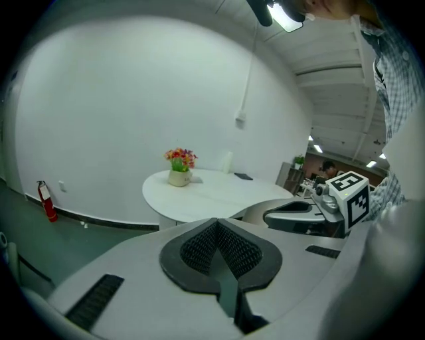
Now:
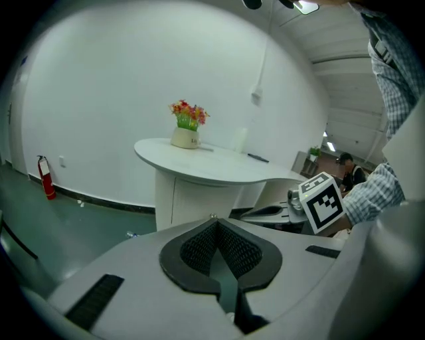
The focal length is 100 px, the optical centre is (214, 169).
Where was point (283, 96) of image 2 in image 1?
[266, 115]
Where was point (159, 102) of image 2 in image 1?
[152, 134]
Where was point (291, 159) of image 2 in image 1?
[276, 170]
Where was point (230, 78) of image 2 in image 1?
[215, 106]
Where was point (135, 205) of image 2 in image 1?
[137, 224]
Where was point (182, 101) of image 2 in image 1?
[174, 152]
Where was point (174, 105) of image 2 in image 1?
[168, 154]
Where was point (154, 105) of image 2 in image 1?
[147, 137]
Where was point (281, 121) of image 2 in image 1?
[265, 138]
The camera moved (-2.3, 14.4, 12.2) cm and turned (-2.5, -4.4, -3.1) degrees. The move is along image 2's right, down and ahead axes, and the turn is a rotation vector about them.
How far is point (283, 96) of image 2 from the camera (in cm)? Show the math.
Match in image 1: (266, 115)
Lens distortion: too large to triangulate
Estimated depth ≈ 82.1 cm
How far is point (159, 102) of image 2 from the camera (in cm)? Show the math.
Match in image 1: (152, 134)
Lens distortion: too large to triangulate
Estimated depth ≈ 56.7 cm
